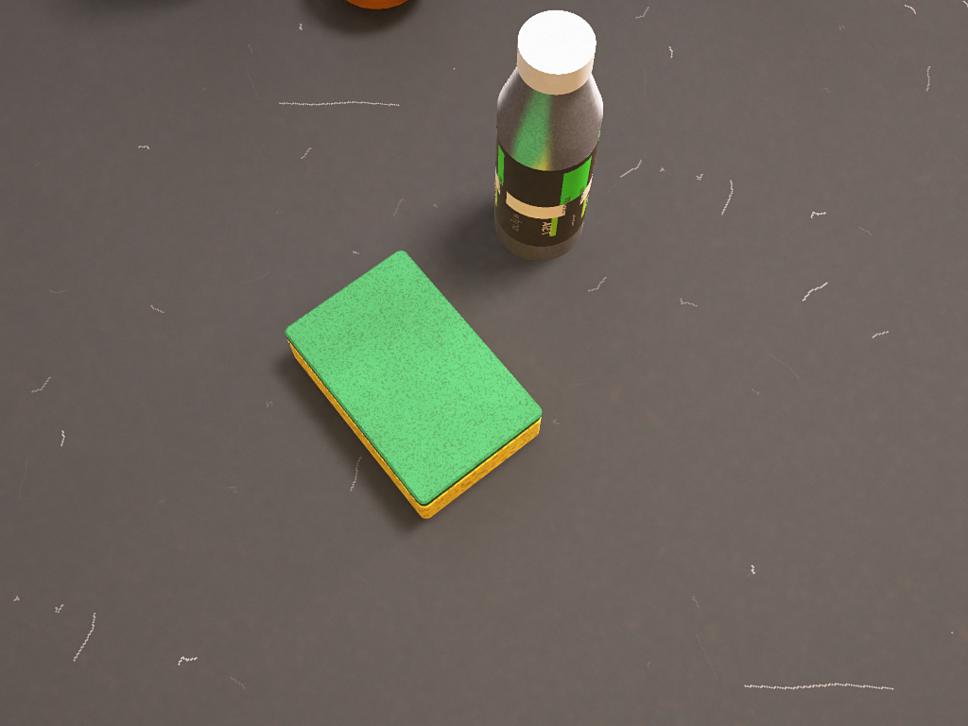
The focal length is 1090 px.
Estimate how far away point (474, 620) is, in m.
0.47
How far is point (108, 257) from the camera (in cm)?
53.7
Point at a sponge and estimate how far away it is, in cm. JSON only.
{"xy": [414, 383], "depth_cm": 48.2}
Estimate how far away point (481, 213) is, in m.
0.55
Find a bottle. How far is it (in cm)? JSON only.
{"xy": [546, 137], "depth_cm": 44.2}
